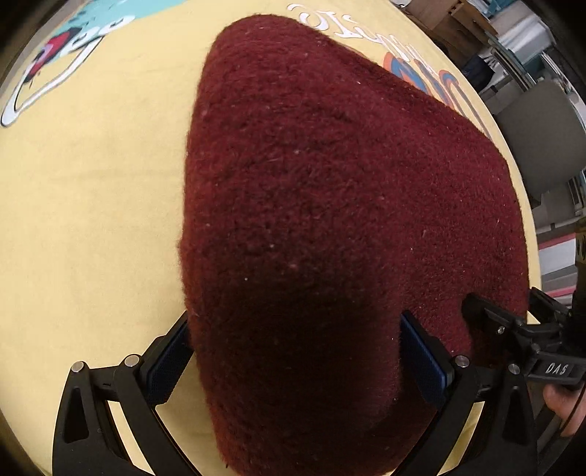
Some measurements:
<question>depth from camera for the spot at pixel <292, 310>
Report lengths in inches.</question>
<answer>About 2.7 in.</answer>
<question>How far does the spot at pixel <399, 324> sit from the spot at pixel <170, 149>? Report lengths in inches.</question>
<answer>About 6.2 in.</answer>
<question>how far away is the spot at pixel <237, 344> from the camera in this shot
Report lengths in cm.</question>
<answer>About 6.7 cm.</answer>
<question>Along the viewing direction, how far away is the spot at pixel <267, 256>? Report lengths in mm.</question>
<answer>About 68 mm.</answer>
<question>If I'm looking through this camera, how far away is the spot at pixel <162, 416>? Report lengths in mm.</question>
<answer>About 81 mm.</answer>
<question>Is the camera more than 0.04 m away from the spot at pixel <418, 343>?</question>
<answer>Yes.</answer>
